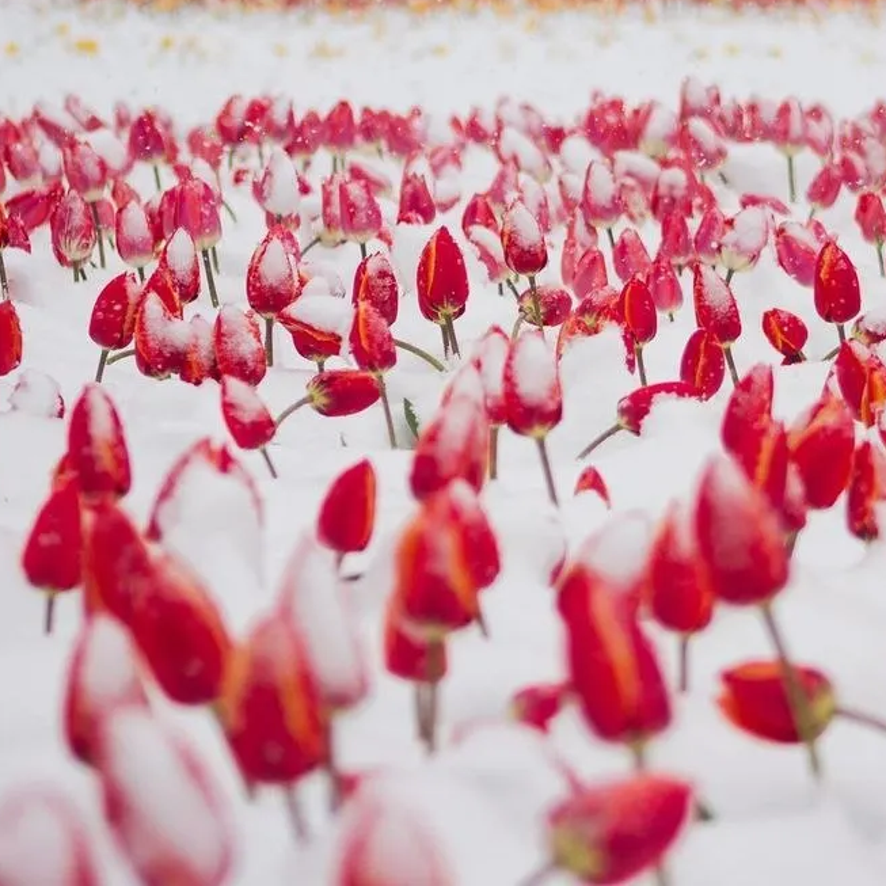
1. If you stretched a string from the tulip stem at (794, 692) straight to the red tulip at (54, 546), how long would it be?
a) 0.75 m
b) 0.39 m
b
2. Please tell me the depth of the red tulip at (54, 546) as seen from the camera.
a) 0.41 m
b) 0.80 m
b
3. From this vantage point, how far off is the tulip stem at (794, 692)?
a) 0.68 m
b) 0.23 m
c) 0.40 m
a
